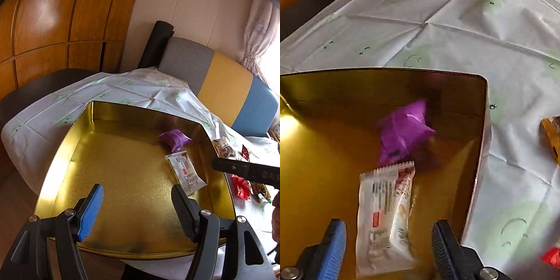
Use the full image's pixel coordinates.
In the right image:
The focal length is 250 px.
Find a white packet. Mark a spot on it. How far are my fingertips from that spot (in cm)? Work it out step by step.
Where the fingertips would meet: pixel (390, 228), depth: about 12.9 cm
White packet: pixel (385, 222), depth: about 17.5 cm
Forward = object depth - fingertip depth = 17.5 - 12.9 = 4.6 cm
Right of the fingertips: about -0.3 cm
Down from the fingertips: about 0.8 cm
Total distance = sqrt(forward^2 + right^2 + down^2) = sqrt(4.6^2 + (-0.3)^2 + 0.8^2) = 4.7 cm
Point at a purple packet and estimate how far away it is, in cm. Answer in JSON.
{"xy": [404, 130], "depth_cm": 20.4}
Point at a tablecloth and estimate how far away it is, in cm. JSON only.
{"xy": [470, 31], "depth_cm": 30.4}
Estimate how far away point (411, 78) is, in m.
0.228
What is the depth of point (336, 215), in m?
0.221
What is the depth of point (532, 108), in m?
0.217
